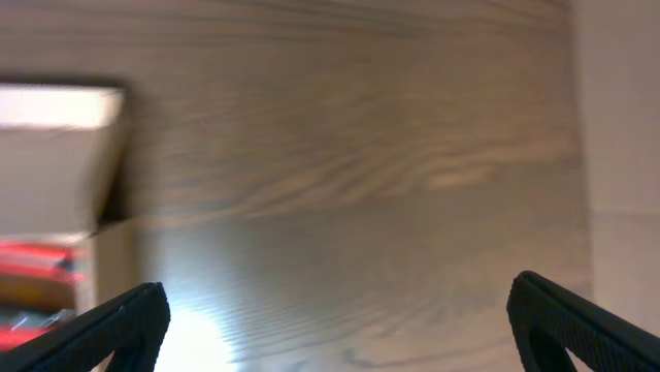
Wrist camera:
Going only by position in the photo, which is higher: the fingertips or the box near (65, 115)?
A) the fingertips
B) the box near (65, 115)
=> B
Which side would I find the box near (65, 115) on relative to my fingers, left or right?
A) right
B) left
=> B
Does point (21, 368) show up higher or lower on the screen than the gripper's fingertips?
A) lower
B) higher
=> A
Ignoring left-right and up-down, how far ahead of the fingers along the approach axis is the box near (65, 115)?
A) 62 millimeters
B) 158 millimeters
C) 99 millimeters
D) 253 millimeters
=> D
